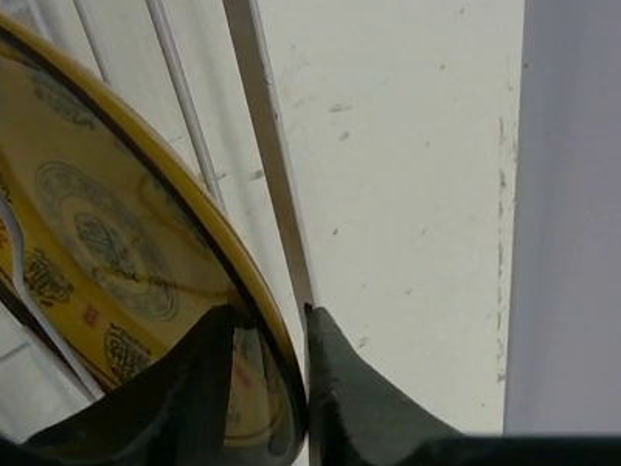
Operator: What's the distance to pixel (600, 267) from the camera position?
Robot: 458 mm.
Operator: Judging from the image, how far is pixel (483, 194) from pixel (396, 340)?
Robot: 117 mm.
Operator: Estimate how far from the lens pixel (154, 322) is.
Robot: 179 mm.
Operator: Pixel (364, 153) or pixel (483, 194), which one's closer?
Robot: Pixel (364, 153).
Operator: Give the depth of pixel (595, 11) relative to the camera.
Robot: 365 mm.
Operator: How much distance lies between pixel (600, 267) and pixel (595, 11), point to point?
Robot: 190 mm.
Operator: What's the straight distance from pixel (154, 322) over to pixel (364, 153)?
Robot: 178 mm.
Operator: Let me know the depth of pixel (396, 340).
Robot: 423 mm.
